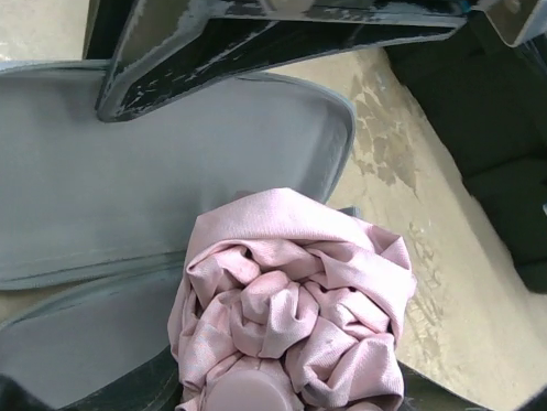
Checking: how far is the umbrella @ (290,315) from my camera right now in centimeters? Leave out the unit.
9
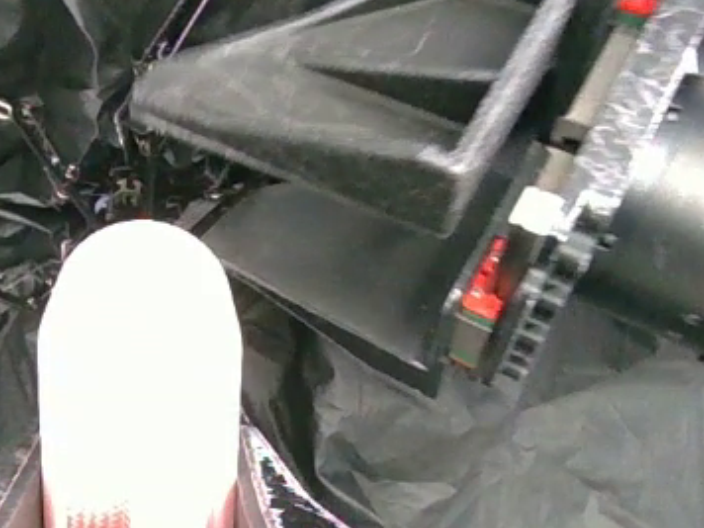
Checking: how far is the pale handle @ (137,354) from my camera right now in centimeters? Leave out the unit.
11
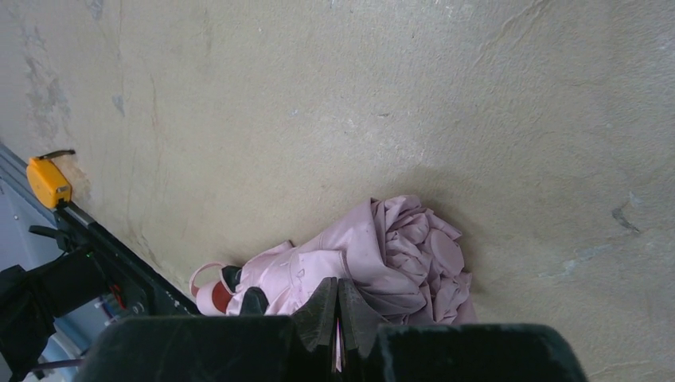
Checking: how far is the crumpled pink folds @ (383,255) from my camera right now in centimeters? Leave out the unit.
15
